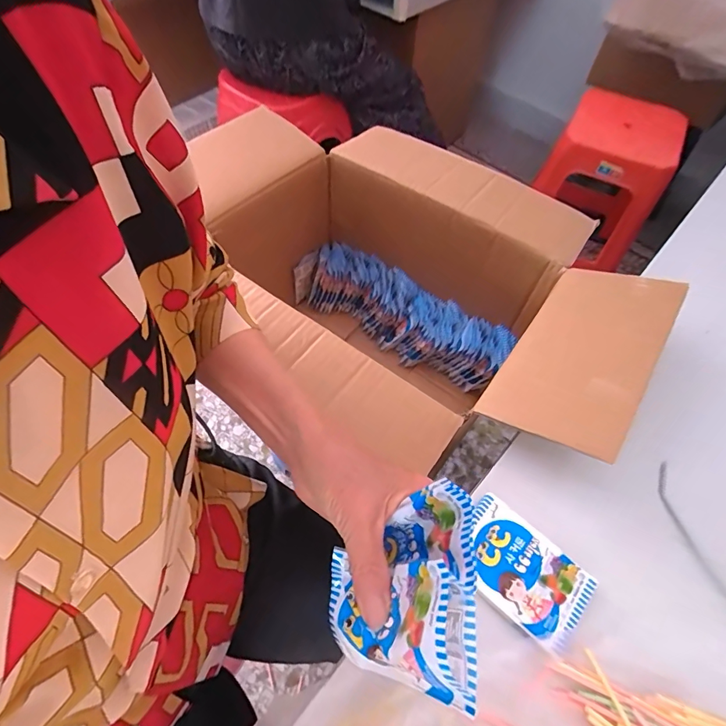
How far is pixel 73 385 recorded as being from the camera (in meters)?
0.195

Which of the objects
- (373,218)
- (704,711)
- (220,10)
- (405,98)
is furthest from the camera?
(405,98)

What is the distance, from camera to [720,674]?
0.941 ft

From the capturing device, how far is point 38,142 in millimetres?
164

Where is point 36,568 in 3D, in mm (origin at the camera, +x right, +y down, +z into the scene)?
(-146, 92, 185)

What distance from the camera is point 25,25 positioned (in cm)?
15.7

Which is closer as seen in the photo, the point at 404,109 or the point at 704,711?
the point at 704,711

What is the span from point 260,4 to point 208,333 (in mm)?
837

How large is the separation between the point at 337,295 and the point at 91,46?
55.8cm

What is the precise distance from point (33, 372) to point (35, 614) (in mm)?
112

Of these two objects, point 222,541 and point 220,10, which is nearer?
point 222,541

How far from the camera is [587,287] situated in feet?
1.545

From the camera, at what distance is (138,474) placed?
0.219m

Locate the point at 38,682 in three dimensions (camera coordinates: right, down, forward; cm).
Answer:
(-17.4, 17.1, 22.2)

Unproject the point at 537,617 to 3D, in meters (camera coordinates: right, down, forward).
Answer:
(0.133, 0.194, 0.316)

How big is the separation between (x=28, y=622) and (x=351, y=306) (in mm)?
615

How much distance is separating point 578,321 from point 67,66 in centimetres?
44.7

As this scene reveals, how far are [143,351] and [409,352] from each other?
0.535 meters

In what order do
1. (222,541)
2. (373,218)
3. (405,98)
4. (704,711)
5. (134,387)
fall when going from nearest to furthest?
1. (134,387)
2. (704,711)
3. (222,541)
4. (373,218)
5. (405,98)

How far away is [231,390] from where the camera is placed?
32.8 cm

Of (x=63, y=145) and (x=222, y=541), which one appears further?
(x=222, y=541)

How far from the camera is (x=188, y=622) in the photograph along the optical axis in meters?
0.333

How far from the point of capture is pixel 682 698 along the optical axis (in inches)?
11.39
